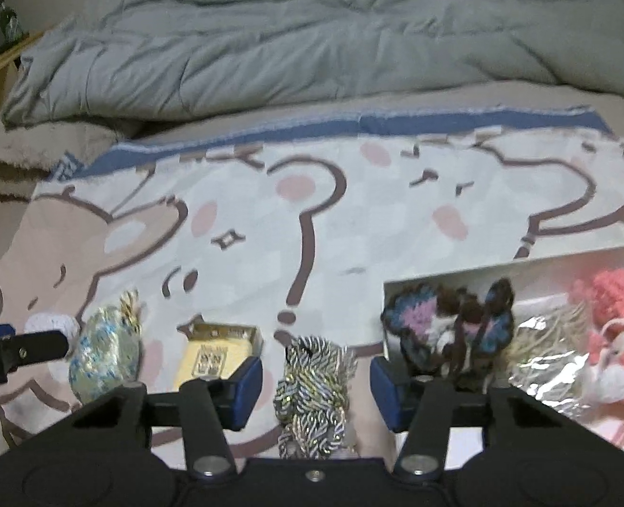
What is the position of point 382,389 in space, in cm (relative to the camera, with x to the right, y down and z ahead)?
(2.3, 4.4, 10.9)

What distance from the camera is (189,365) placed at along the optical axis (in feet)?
0.788

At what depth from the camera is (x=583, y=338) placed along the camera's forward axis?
0.178 metres

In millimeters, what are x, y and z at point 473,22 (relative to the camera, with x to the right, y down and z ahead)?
(292, -430, 499)

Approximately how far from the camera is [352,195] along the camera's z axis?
1.202ft

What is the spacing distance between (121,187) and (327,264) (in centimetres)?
34.5

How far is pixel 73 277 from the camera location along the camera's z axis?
373mm

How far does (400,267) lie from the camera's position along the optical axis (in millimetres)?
299

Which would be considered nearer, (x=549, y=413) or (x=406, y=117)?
(x=549, y=413)

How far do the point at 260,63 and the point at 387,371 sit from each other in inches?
22.97

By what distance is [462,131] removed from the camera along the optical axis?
1.393ft

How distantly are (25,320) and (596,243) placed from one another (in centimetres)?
66.3

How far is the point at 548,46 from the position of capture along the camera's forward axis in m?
0.475

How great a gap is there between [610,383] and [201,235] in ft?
1.259

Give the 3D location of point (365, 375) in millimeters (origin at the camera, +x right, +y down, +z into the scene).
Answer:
(39, 87, 243)

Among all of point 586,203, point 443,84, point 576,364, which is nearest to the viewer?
point 576,364

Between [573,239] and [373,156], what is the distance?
24.3cm

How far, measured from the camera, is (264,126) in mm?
516

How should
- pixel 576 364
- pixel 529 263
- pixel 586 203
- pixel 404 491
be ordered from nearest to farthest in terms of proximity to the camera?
pixel 404 491
pixel 576 364
pixel 529 263
pixel 586 203

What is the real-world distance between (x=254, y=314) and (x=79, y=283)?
24.8 centimetres

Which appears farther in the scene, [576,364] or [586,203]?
[586,203]

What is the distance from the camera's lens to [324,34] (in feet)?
1.787

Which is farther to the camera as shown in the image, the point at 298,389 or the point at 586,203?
the point at 586,203
